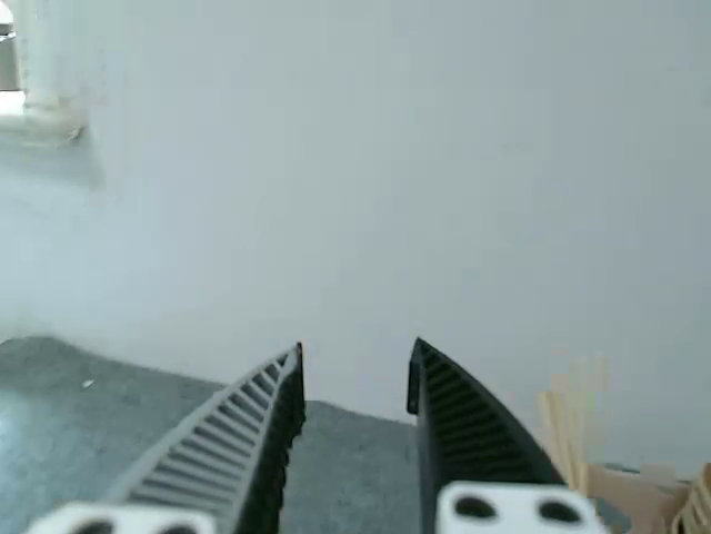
(1) How far back from the lens is the spot at pixel 427,244?
Solution: 46 centimeters
(2) How far does the camera sit from the spot at pixel 626,318?
Solution: 44 centimeters
(3) Is the spot at pixel 552,484 or the spot at pixel 543,219 the nearer one?
Solution: the spot at pixel 552,484
(4) How much extra depth does the spot at pixel 643,227 have over the spot at pixel 463,393?
Solution: 31 centimeters
(5) From where this photo was taken, how far away is the spot at pixel 576,190?
Solution: 41 centimeters
